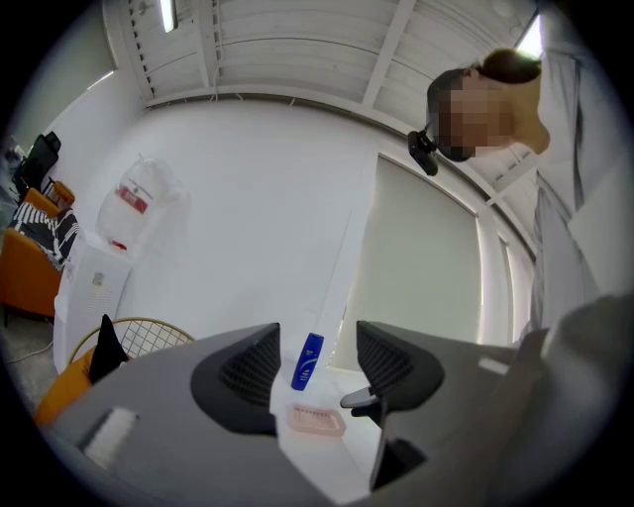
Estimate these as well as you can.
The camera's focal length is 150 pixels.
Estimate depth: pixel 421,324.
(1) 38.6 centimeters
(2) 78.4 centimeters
2
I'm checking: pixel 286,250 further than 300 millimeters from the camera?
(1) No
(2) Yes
2
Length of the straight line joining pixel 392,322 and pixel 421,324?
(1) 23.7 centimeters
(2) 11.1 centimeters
1
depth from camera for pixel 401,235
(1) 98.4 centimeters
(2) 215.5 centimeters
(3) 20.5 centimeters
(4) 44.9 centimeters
1
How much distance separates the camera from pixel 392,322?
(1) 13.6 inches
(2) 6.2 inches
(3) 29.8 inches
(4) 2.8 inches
3
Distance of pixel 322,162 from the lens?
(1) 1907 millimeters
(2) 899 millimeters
2
